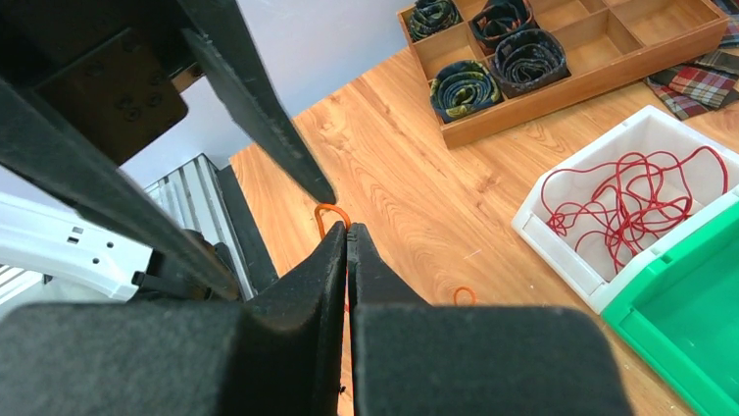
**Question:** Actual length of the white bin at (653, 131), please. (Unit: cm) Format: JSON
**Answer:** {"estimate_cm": 18.5}

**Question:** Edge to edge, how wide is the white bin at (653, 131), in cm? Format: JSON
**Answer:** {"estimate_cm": 12.0}

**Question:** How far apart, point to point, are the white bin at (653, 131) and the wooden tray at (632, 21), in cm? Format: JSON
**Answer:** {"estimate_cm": 22.2}

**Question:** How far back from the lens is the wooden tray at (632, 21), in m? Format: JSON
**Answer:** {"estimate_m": 0.559}

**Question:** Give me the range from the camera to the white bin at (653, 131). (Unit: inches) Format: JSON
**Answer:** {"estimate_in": 16.7}

